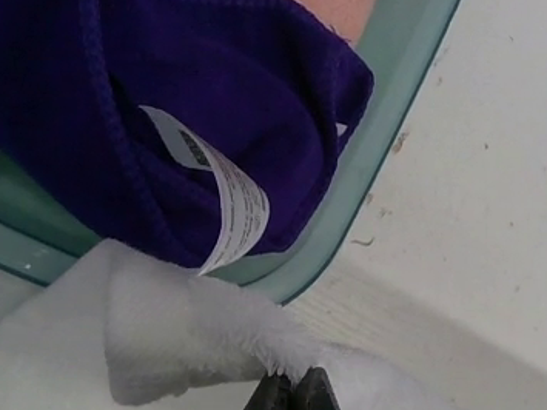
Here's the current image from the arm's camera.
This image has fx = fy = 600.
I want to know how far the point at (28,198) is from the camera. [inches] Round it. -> 11
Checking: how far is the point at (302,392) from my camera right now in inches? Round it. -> 5
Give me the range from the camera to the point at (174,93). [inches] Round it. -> 9
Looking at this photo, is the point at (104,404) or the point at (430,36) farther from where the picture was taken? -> point at (430,36)
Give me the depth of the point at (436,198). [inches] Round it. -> 15
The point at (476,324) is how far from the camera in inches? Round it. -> 15
